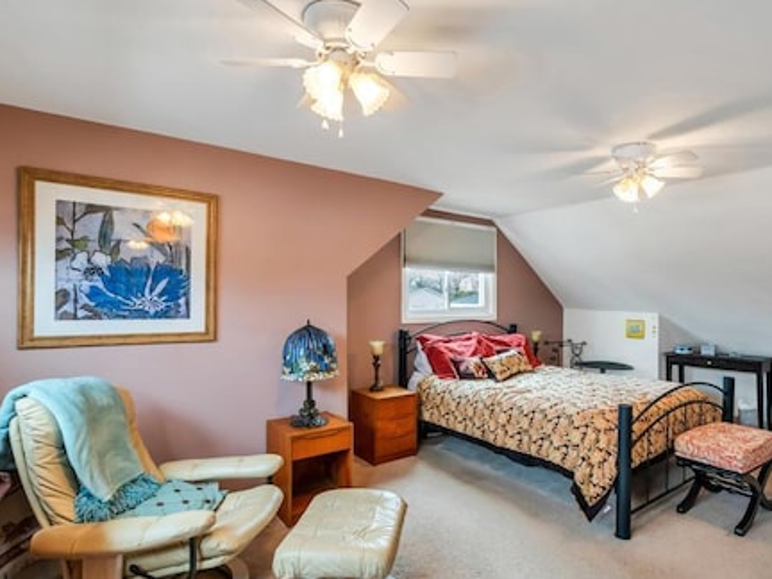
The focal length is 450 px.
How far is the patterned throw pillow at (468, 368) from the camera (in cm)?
430.1
